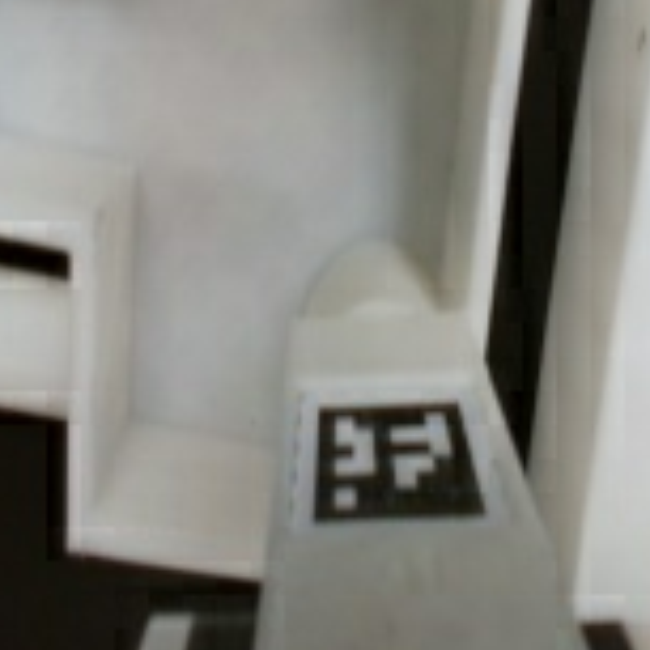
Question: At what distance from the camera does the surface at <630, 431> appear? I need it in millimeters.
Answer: Its depth is about 120 mm.

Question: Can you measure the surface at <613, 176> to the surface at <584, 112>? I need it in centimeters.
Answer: Close to 1.6 cm.

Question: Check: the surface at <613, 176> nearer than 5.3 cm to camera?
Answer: nope

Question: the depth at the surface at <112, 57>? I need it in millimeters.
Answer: That's 135 mm.

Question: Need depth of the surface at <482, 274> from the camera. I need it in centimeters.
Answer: Roughly 11.6 cm from the viewpoint.

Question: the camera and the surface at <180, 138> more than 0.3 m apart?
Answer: nope

